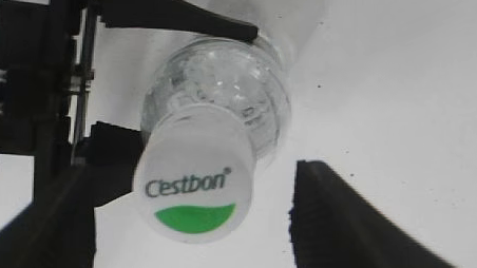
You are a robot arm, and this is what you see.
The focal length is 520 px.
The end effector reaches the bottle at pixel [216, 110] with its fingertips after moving 7 mm to the right, 8 mm up and 32 mm forward.
